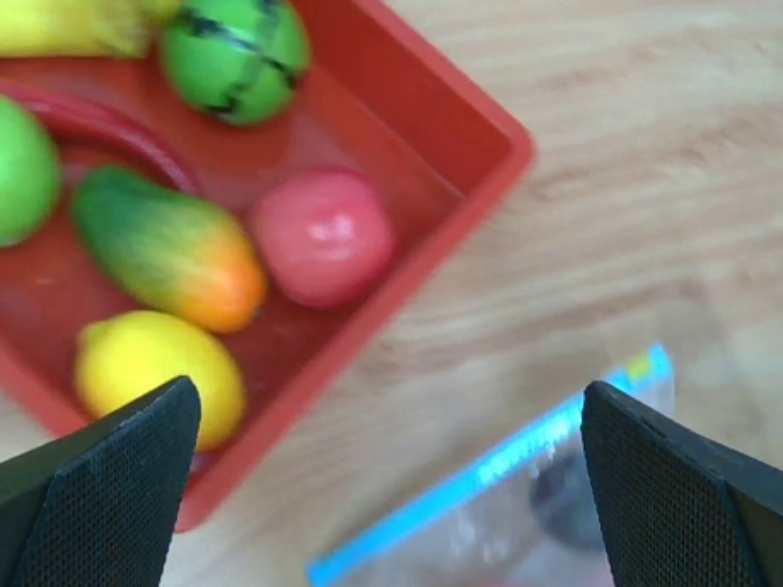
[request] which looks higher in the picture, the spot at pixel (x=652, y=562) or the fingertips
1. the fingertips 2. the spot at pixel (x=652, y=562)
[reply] 1
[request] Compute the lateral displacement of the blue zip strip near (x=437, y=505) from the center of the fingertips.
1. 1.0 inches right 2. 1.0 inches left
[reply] 1
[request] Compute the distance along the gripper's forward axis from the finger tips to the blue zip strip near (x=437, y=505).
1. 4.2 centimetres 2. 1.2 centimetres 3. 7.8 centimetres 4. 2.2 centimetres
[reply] 3
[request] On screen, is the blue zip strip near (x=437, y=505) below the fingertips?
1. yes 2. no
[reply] 1
